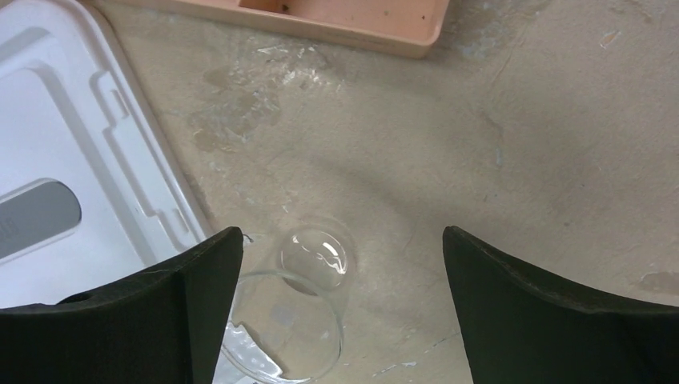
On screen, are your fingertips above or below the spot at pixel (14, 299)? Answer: The fingertips appear above the spot at pixel (14, 299) in the shot.
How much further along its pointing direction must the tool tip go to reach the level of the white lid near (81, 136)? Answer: 6.9 cm from the fingertips.
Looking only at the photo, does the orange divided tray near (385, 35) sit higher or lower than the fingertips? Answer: The orange divided tray near (385, 35) is higher in the photo.
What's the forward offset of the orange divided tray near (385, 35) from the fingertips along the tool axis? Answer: It's 5.6 cm.
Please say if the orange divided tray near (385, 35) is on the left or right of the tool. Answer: Looks like right.
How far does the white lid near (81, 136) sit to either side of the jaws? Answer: Close to 15.0 cm left.
